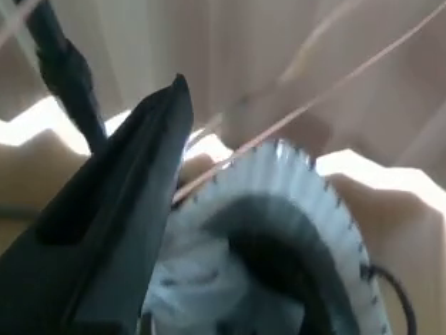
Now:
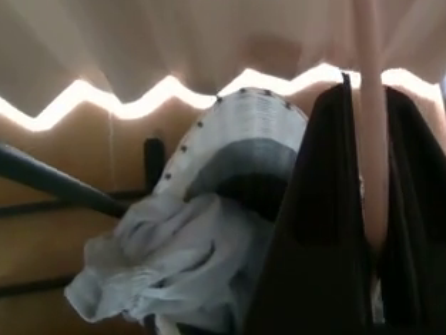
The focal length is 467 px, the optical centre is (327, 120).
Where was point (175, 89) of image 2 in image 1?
[210, 144]
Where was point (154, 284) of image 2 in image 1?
[163, 281]
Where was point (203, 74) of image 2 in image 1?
[239, 135]
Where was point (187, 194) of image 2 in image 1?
[204, 224]
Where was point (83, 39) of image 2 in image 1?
[150, 76]
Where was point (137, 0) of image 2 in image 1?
[206, 53]
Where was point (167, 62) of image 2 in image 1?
[211, 115]
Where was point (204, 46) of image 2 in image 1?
[247, 108]
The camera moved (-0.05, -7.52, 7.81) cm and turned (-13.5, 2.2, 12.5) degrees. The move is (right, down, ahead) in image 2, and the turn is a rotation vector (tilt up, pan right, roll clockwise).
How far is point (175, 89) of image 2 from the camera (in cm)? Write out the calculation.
In image 1: (210, 144)
Lens distortion: small
Corrected for the turn = (210, 144) rotated by (13.5, -2.2, -12.5) degrees = (186, 61)
Disparity in y = 61 - 89 = -28 px
Pixels from centre = 61 - 120 = -59 px
Depth = (focal length * move down - pixels from centre * move ahead) / disparity = (467 * (-7.52) - (-59) * 7.81) / (-28) = (-3511.84 - (-460.79)) / (-28) = -3051.05 / (-28) = 109.0 cm
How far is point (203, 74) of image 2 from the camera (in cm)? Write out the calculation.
In image 1: (239, 135)
Lens distortion: small
Corrected for the turn = (239, 135) rotated by (13.5, -2.2, -12.5) degrees = (212, 46)
Disparity in y = 46 - 74 = -28 px
Pixels from centre = 46 - 120 = -74 px
Depth = (focal length * move down - pixels from centre * move ahead) / disparity = (467 * (-7.52) - (-74) * 7.81) / (-28) = (-3511.84 - (-577.94)) / (-28) = -2933.9 / (-28) = 104.8 cm
